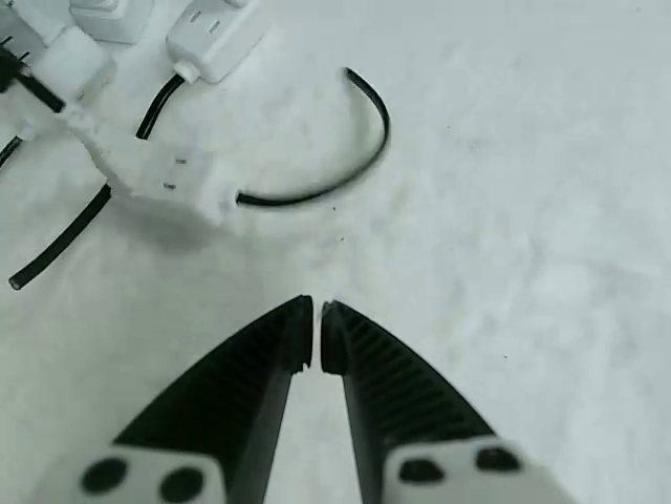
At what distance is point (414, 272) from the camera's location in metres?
0.20

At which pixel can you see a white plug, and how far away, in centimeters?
(158,176), 18.8 centimeters

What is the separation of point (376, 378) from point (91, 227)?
175mm

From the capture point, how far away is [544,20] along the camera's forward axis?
0.758 feet

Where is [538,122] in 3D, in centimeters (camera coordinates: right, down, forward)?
(9.4, -5.5, 21.5)

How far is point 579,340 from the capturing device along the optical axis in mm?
185

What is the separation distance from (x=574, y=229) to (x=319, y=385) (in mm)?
123

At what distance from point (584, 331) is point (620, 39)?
0.461ft

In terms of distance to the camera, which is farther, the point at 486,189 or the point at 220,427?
the point at 486,189

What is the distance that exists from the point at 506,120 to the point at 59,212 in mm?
214

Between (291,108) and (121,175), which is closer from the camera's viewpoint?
(121,175)

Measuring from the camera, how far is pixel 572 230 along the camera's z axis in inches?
7.83

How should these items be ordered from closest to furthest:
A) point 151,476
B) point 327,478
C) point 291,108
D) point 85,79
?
point 151,476
point 327,478
point 85,79
point 291,108

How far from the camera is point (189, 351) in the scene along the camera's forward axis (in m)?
0.20

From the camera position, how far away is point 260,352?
11.1 cm

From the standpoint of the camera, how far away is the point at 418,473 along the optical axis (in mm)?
74

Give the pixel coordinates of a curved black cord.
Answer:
(386, 125)

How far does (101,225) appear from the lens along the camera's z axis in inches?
8.78

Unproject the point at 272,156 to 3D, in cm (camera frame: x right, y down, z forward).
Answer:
(-2.7, -4.1, 22.4)
